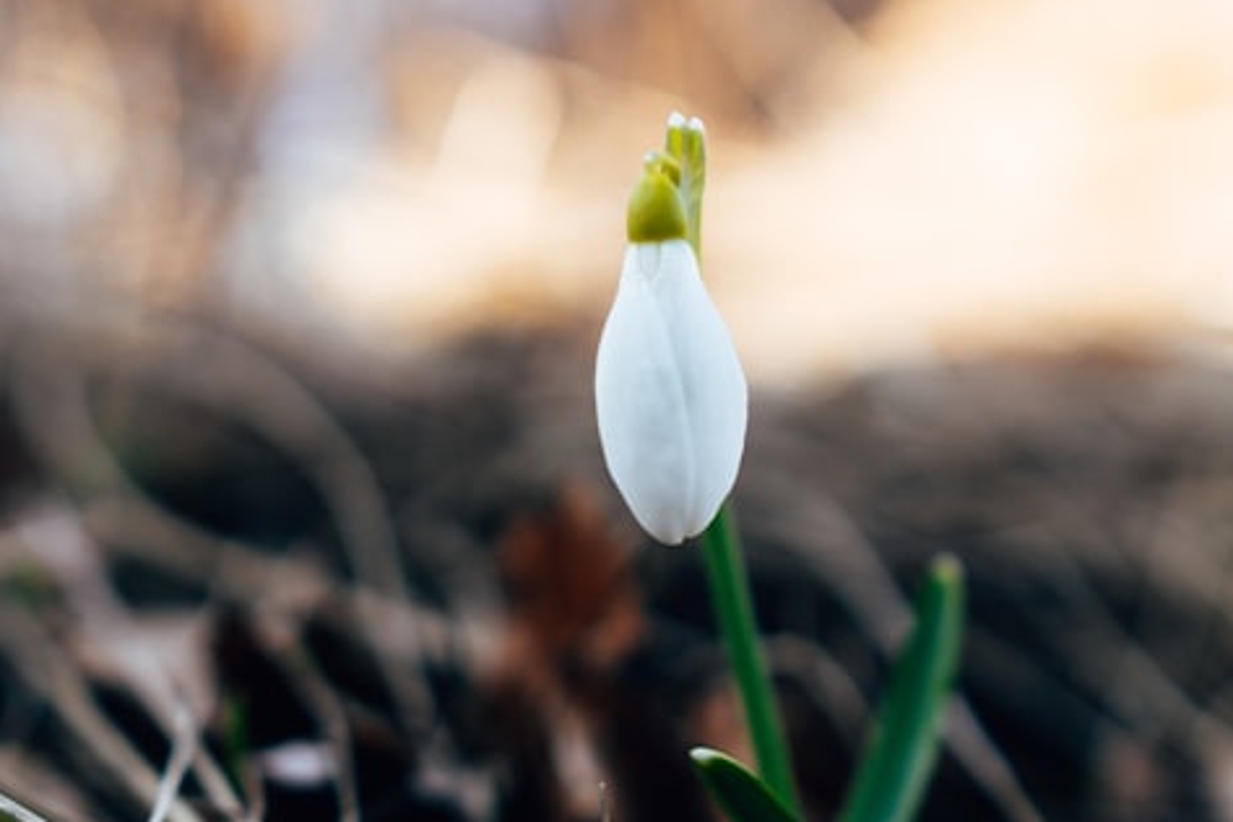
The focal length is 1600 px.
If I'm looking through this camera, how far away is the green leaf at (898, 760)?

~11.1 centimetres

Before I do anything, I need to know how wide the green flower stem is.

~0.2 centimetres

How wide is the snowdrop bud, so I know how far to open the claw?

~0.9 centimetres

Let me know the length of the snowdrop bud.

~2.2 centimetres

